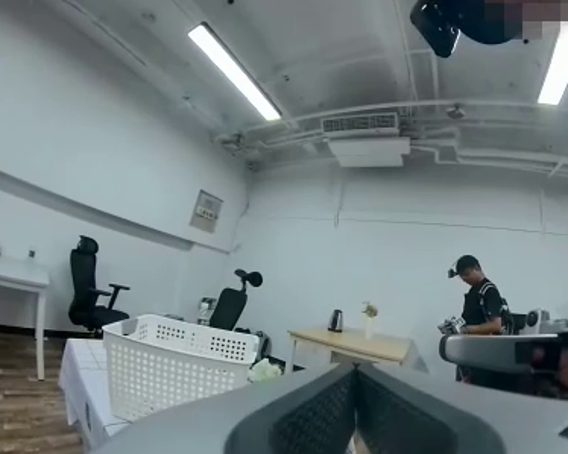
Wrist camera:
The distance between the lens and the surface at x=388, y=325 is 226 centimeters.
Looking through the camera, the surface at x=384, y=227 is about 268 centimeters away.
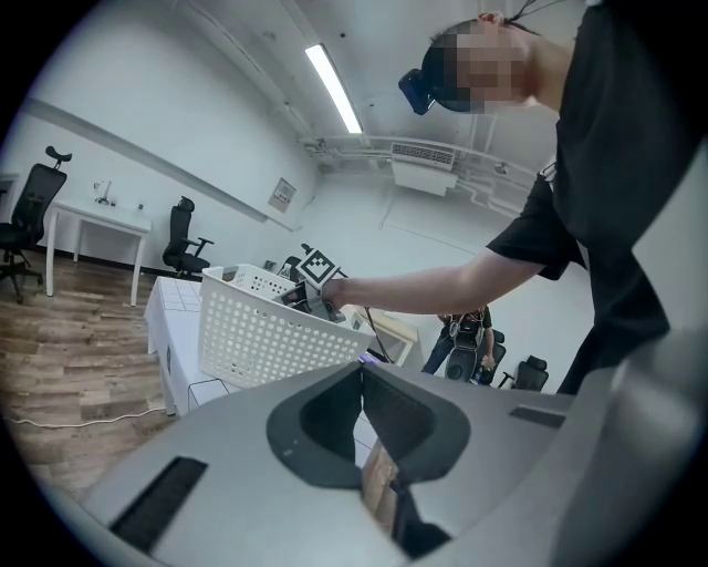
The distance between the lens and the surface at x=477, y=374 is 180 centimeters.
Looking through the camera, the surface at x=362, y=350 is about 32 centimeters away.
